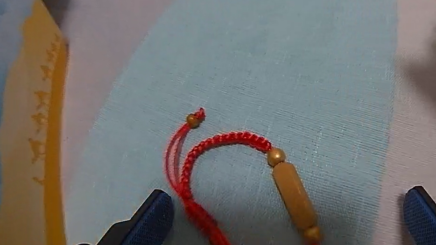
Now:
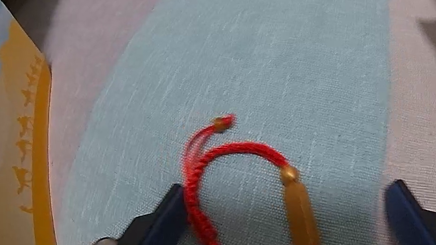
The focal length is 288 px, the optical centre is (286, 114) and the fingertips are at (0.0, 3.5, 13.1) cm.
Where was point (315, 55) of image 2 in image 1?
[325, 57]
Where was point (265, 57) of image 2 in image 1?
[279, 55]
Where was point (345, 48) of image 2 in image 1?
[353, 51]
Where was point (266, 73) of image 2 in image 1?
[279, 70]
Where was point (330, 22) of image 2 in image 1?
[340, 26]
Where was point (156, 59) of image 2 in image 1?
[174, 49]
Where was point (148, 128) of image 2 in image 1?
[162, 111]
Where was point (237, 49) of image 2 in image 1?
[252, 46]
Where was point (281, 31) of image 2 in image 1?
[293, 32]
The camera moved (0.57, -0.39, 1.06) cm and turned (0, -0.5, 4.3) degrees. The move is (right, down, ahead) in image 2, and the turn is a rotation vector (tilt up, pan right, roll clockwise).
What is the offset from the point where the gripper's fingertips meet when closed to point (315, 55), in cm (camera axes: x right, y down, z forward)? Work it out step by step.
Same point in image 1: (325, 57)
Lens distortion: small
Without the rotation = (325, 57) rotated by (0, 0.5, -4.3) degrees = (323, 54)
Parallax in x = 323 - 315 = 8 px, too small to triangulate
Depth ≈ 14.8 cm
Right of the camera = (x - centre x) · depth / focal length = (315 - 286) · 14.8 / 288 = 1.5 cm
Down from the camera = (y - centre y) · depth / focal length = (55 - 114) · 14.8 / 288 = -3.0 cm
From the fingertips = (right, down, depth) - fingertips = (1.5, -3.0, 14.8) - (0.0, 3.5, 13.1) = (1.5, -6.5, 1.7) cm
Would the fingertips close on that exact spot? no
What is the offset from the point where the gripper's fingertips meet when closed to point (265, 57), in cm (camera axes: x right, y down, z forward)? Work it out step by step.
Same point in image 1: (279, 55)
Lens distortion: small
Without the rotation = (279, 55) rotated by (0, 0.5, -4.3) degrees = (277, 56)
Parallax in x = 277 - 265 = 12 px
Pixels from centre = 277 - 286 = -9 px
Depth = (focal length · move right - pixels from centre · move ahead) / parallax = (288 · 0.57 - (-9) · 1.06) / 12 = (164.16 - (-9.54)) / 12 = 173.7 / 12 = 14.5 cm
Right of the camera = (x - centre x) · depth / focal length = (265 - 286) · 14.5 / 288 = -1.1 cm
Down from the camera = (y - centre y) · depth / focal length = (57 - 114) · 14.5 / 288 = -2.9 cm
From the fingertips = (right, down, depth) - fingertips = (-1.1, -2.9, 14.5) - (0.0, 3.5, 13.1) = (-1.1, -6.4, 1.4) cm
Would the fingertips close on that exact spot? no
